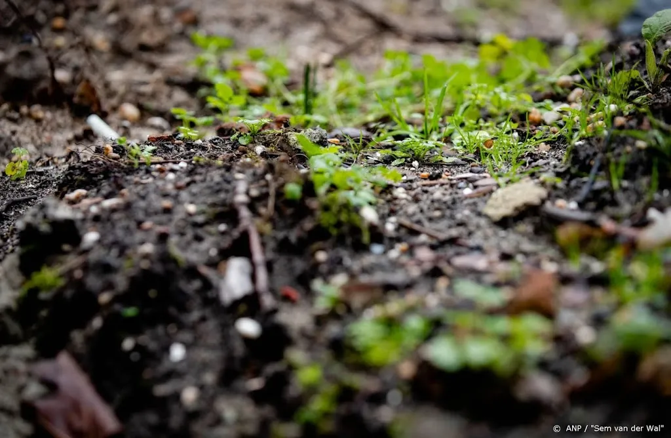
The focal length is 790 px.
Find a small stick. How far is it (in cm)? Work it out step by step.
Position in the image: (254, 246)
Endpoints: (238, 180), (269, 309)
Size in pixels = √((269 - 238)² + (309 - 180)²) = 133 px
Actual size ≈ 6.5 cm
Depth = focal length × actual size / size in pixels = 790 × 6.5 / 133 = 38.6 cm
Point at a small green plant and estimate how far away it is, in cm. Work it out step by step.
Position in the image: (343, 187)
Endpoints: (302, 134), (369, 239)
Size in pixels = √((369 - 302)² + (239 - 134)²) = 125 px
Actual size ≈ 6.5 cm
Depth = focal length × actual size / size in pixels = 790 × 6.5 / 125 = 41.1 cm
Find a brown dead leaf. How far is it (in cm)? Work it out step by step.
Position in the image: (535, 294)
Endpoints: (510, 313), (554, 275)
Size in pixels = √((554 - 510)² + (313 - 275)²) = 58 px
Actual size ≈ 2.5 cm
Depth = focal length × actual size / size in pixels = 790 × 2.5 / 58 = 34.1 cm
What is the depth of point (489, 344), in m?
0.33
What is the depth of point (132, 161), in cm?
45.8
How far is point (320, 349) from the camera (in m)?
0.35
